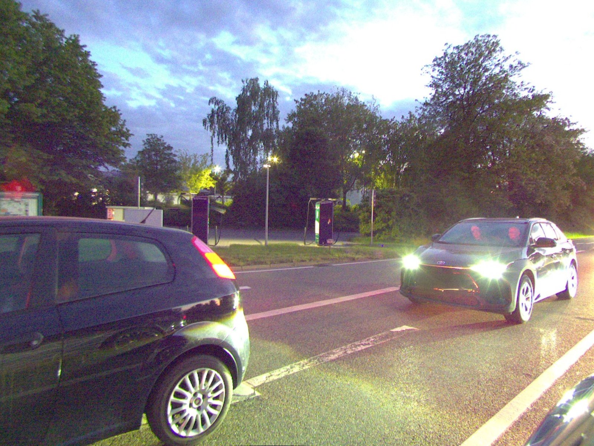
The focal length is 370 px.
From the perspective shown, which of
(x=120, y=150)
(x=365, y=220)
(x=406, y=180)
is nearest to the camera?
(x=120, y=150)

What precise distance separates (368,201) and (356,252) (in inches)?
359

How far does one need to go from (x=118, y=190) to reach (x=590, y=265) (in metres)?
36.6

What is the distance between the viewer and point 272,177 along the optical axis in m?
35.7

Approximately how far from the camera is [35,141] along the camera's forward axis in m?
19.7

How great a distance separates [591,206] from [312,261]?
72.8m

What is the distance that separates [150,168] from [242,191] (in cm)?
1830

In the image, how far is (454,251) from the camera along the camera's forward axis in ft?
20.3

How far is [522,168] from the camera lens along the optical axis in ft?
103

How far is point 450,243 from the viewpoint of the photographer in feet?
22.3

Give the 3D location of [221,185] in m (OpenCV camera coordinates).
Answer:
(-11.54, -5.52, 55.57)

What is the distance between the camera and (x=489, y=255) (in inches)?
229

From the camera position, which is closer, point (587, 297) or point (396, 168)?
point (587, 297)

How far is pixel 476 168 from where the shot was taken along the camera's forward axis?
33.6 m

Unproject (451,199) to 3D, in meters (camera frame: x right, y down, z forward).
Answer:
(11.48, -1.70, 28.20)

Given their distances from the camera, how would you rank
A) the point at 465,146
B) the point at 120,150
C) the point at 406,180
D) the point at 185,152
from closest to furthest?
1. the point at 120,150
2. the point at 465,146
3. the point at 406,180
4. the point at 185,152

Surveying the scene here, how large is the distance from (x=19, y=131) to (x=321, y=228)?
1668 centimetres

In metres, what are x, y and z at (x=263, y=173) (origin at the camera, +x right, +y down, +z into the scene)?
(-3.11, -4.39, 34.03)

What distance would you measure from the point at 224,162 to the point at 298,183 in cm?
767

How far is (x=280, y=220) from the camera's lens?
35521mm

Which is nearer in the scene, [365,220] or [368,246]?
[368,246]

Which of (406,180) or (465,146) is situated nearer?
(465,146)

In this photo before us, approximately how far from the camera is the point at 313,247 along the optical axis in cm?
1720
